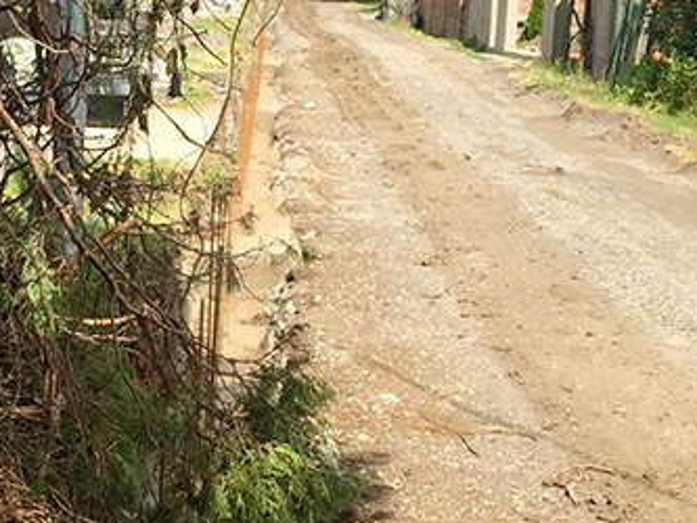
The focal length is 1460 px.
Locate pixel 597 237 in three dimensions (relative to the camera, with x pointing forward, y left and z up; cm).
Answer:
(1253, -210, 20)

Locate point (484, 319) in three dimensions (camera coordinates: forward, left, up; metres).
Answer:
(9.97, -0.92, -0.39)

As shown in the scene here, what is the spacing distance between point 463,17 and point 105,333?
34.0m

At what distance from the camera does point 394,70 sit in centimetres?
2820

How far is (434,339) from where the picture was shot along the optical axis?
945 centimetres

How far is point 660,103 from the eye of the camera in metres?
20.8

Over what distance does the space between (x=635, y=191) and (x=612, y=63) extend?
9033 mm

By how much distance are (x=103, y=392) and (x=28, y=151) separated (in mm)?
734

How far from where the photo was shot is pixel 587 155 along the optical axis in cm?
1746

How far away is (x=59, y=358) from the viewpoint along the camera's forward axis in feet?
12.5

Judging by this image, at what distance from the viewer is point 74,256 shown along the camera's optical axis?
3.86 meters

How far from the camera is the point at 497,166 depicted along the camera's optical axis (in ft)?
53.9

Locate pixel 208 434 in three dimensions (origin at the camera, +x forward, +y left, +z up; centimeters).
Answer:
(396, 38, -47)

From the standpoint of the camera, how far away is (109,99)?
6.00 metres

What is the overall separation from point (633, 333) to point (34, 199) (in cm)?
630

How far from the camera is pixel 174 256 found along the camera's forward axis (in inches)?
196
